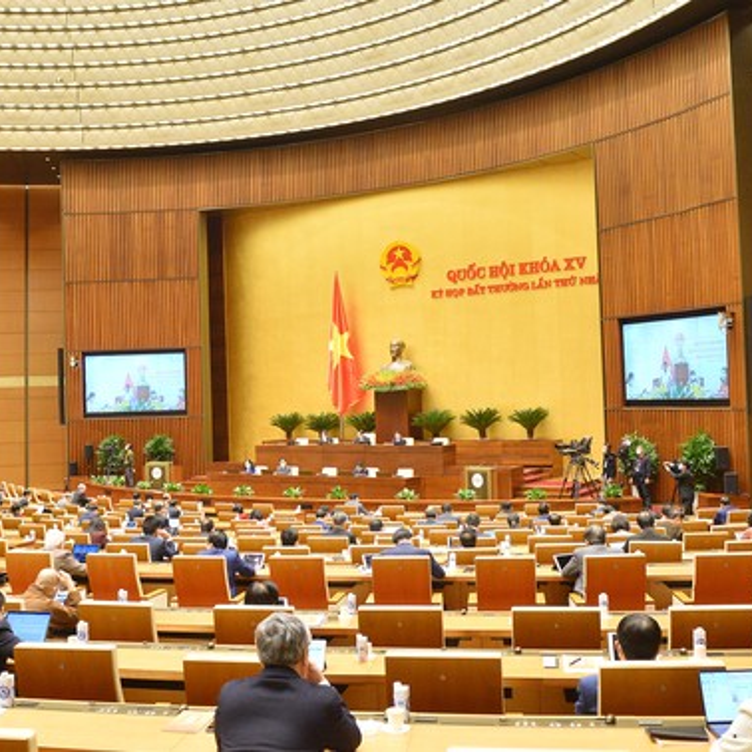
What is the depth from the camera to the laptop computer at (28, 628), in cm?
527.0
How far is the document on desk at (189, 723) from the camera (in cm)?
384.4
